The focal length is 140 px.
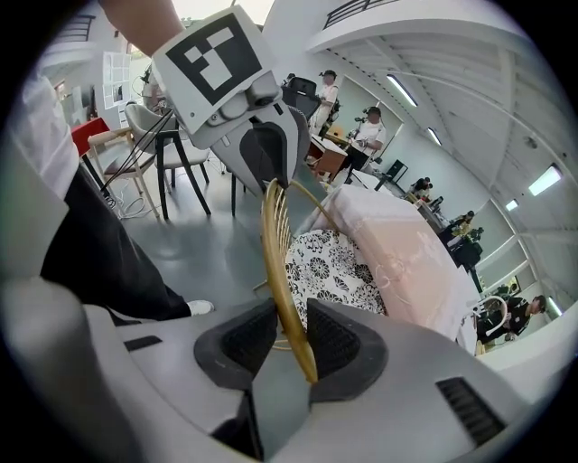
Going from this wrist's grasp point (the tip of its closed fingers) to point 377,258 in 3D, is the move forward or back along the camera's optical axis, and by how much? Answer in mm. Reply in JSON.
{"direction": "forward", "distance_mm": 208}

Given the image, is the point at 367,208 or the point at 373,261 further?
the point at 367,208

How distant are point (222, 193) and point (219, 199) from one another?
0.094 m

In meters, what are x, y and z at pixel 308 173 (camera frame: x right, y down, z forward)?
(0.261, -0.883, 1.960)

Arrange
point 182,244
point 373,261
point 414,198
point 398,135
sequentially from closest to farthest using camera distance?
point 373,261 < point 182,244 < point 414,198 < point 398,135

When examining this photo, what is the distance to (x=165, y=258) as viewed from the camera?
0.664 metres

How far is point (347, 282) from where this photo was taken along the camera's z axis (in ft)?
1.401

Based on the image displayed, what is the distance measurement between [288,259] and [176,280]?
735 millimetres

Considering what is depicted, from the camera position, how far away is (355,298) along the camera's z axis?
39.5 centimetres

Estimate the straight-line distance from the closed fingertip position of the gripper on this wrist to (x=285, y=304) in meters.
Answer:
0.008

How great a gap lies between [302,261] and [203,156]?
2.750ft

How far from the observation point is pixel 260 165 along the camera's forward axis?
0.645 metres

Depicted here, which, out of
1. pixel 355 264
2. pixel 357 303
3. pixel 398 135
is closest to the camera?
pixel 357 303

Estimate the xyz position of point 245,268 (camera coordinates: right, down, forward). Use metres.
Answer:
(-0.289, 0.230, 0.818)

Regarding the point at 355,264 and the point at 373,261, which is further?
the point at 355,264

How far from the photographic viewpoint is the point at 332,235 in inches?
19.53

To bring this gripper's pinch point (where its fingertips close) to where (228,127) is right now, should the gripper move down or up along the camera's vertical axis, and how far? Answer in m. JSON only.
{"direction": "up", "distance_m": 0.154}

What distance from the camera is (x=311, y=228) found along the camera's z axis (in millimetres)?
595

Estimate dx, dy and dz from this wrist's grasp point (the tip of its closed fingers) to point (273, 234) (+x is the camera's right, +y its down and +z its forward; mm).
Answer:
(-10, -50, 24)

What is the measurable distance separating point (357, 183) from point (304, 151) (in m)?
0.927

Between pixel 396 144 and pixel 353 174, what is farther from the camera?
pixel 396 144

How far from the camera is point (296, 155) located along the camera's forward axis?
0.170 m

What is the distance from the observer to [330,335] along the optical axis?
0.068 meters

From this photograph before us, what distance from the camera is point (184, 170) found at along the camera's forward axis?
1162mm

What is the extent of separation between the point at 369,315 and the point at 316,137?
2476 mm

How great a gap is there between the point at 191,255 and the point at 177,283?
193 millimetres

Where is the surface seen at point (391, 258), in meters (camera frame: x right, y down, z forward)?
(0.251, 0.067, 0.293)
